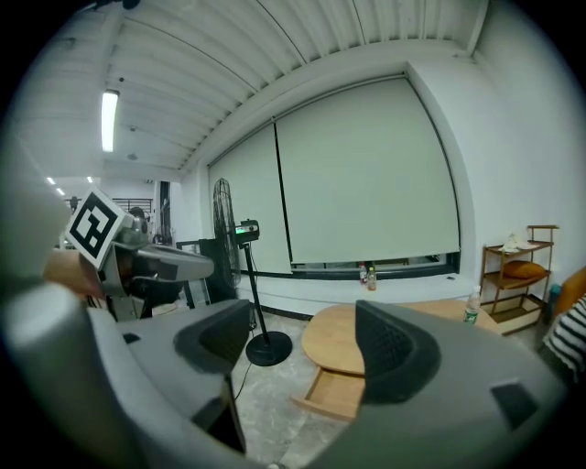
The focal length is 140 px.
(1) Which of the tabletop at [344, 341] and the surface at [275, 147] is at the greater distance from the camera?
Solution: the surface at [275, 147]
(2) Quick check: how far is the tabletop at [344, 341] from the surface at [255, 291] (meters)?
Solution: 0.713 meters
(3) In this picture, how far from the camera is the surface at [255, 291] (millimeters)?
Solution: 996 millimeters
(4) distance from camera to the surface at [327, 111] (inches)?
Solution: 48.9 inches
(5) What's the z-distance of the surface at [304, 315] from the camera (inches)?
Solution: 54.1 inches
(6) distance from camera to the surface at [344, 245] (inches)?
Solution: 51.3 inches
